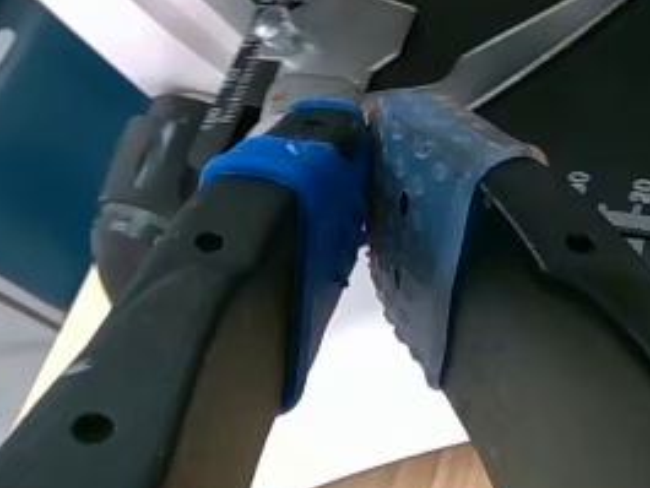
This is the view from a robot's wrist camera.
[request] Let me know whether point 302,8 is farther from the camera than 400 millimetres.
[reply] No.
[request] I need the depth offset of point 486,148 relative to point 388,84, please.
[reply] Roughly -62 millimetres.
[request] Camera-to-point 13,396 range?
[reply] Roughly 1274 millimetres.
